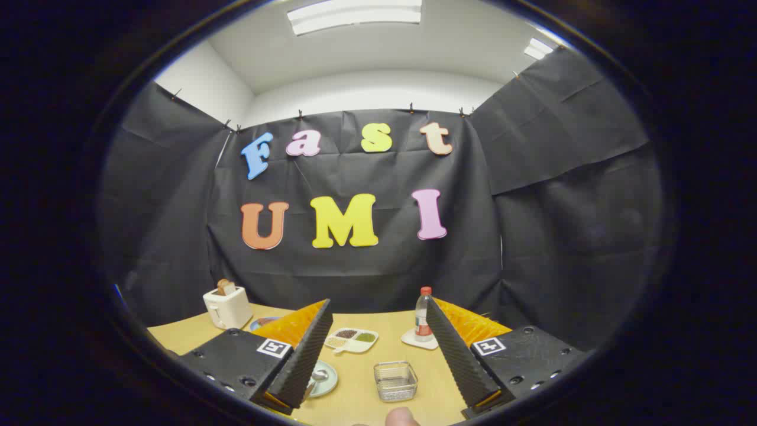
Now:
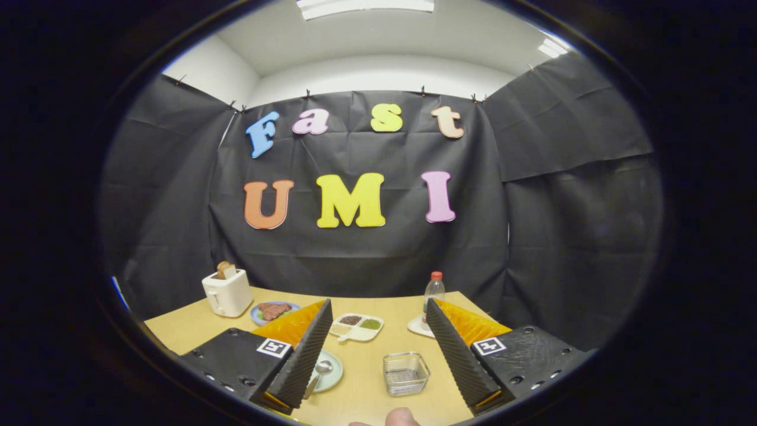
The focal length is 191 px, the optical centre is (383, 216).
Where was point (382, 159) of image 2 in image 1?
[374, 179]
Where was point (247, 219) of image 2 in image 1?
[245, 239]
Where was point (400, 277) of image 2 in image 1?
[394, 293]
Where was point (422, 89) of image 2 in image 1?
[410, 105]
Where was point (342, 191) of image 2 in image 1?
[335, 212]
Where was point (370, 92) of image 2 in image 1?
[360, 111]
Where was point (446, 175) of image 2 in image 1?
[436, 192]
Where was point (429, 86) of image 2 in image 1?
[417, 102]
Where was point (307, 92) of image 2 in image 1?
[300, 113]
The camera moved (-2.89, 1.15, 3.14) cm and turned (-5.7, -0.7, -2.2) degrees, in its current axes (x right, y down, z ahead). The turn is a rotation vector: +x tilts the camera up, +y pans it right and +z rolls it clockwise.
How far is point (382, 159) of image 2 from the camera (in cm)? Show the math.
Match in image 1: (374, 179)
Lens distortion: too large to triangulate
Depth ≈ 100.0 cm
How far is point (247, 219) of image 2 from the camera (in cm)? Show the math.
Match in image 1: (245, 239)
Lens distortion: too large to triangulate
Depth ≈ 87.8 cm
